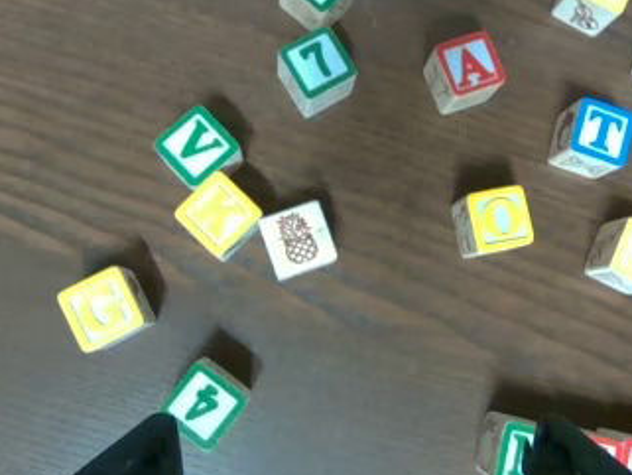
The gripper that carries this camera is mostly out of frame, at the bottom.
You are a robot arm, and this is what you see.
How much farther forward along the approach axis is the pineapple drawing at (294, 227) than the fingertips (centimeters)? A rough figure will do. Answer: 20 centimeters
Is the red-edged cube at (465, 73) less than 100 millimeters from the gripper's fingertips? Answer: no
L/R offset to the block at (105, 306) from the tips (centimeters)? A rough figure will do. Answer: left by 11 centimeters
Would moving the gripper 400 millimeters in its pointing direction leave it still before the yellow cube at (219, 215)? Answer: no
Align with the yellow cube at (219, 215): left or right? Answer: left
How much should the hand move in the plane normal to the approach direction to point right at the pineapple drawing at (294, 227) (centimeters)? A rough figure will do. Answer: left by 3 centimeters, down by 6 centimeters
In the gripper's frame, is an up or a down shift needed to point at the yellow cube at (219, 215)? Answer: down
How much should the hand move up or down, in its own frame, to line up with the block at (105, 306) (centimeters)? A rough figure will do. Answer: down by 9 centimeters
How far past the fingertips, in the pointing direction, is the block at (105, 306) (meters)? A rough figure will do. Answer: 0.17 meters
